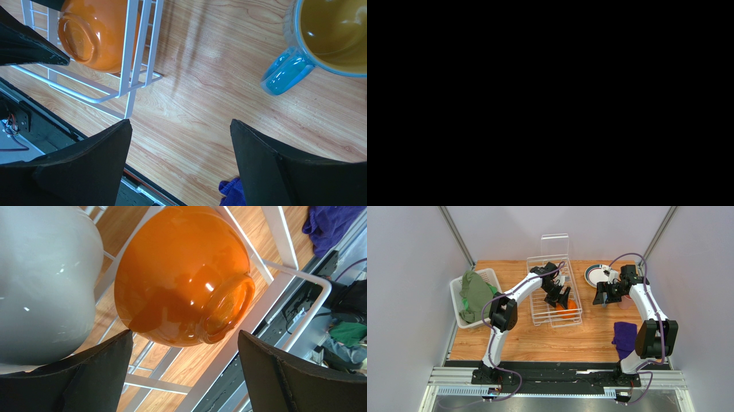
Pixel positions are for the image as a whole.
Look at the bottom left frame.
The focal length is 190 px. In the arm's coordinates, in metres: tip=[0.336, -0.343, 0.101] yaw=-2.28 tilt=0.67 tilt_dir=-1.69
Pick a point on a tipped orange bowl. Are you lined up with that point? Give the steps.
Tipped orange bowl: pixel (181, 270)
Where the gripper would land if lowered vertically: (141, 293)
Offset right in the image ~ -0.013 m, ignoring height (the point only appears right of the landing spot because of the viewpoint)
Offset up in the image ~ 0.059 m
Image right, in the arm's axes = (cos(yaw), sin(yaw)) = (cos(-2.28), sin(-2.28)) = (-0.651, -0.759)
Image up, in the arm's axes = (-sin(yaw), cos(yaw)) = (0.759, -0.651)
Move = offset right * image right + offset up * image up = -0.013 * (-0.651, -0.759) + 0.059 * (0.759, -0.651) = (0.053, -0.029) m
Goal = tip + move = (0.336, -0.343) + (0.053, -0.029) = (0.389, -0.372) m
Length of the move = sqrt(0.053**2 + (-0.029)**2) = 0.060 m
Lined up (within 0.02 m)? 0.060 >= 0.02, so no
